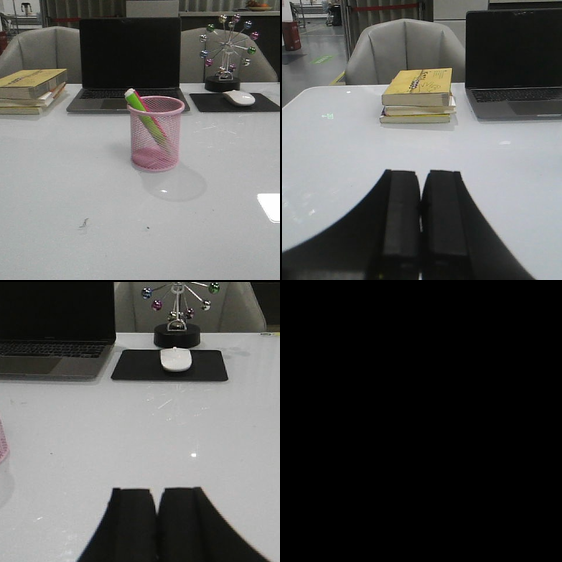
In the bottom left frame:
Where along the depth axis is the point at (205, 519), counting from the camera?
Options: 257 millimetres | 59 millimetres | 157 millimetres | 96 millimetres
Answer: 96 millimetres
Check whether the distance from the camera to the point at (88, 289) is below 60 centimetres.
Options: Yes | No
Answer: No
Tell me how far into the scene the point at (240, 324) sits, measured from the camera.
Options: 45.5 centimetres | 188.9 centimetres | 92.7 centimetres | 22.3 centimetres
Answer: 92.7 centimetres
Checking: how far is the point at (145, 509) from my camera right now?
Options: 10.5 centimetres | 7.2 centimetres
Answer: 10.5 centimetres
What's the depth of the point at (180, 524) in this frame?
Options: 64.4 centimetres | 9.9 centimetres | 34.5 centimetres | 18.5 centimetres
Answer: 9.9 centimetres
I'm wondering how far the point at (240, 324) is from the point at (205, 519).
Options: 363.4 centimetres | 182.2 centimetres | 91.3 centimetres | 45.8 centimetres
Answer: 91.3 centimetres
